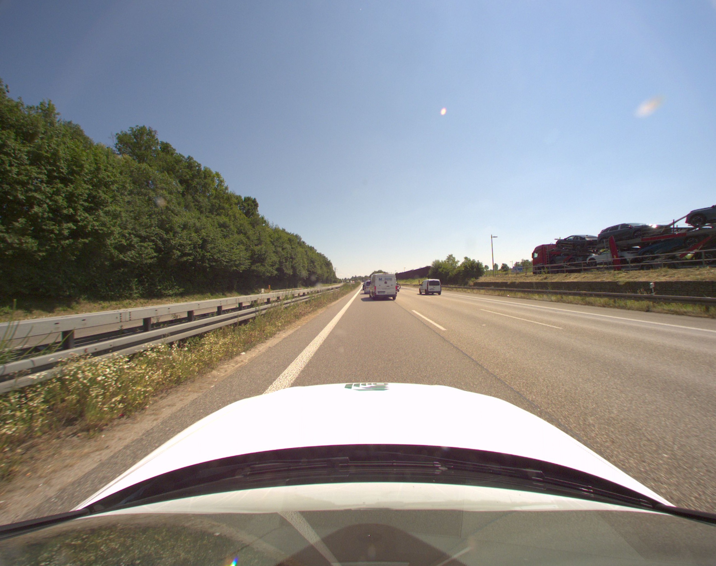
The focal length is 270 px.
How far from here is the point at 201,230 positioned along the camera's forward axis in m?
41.6

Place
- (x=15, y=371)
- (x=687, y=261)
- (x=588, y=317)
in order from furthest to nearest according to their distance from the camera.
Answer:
(x=687, y=261), (x=588, y=317), (x=15, y=371)

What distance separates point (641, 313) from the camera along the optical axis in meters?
12.0

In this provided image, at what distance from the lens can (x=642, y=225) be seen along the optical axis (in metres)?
20.0

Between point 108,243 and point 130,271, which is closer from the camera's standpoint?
point 108,243

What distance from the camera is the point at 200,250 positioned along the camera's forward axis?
3824cm

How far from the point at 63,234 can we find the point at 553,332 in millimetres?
32189

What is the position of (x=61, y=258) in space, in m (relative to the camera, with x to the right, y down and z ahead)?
(-24.09, -1.78, 21.40)

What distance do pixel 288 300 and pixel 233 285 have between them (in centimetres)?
4248

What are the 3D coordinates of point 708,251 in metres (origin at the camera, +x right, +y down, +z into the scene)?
(21.13, -1.77, 16.37)

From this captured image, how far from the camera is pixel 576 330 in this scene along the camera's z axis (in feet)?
26.5

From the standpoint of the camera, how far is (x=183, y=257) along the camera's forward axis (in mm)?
35060

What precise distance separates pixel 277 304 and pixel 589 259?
28.5m

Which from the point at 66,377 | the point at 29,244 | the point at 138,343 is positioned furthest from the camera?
the point at 29,244

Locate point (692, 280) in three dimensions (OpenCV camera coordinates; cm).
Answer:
(1673, -3, 1359)

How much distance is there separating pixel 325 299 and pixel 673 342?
55.2ft

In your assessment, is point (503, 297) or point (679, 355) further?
point (503, 297)

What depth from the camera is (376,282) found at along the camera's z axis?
21582mm

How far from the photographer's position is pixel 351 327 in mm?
9329

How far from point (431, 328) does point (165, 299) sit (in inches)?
1468

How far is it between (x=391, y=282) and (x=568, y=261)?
20.0 metres

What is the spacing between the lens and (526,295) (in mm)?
23031

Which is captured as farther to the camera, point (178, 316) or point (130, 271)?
point (130, 271)
